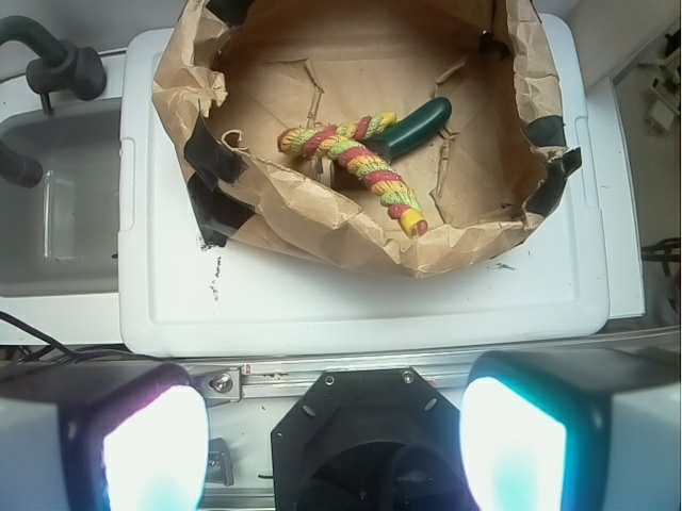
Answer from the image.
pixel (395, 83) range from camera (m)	0.297
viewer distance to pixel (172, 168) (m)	0.305
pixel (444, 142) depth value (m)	0.291
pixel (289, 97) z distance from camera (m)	0.296
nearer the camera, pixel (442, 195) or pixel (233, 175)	pixel (233, 175)
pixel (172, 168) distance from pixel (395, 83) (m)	0.208
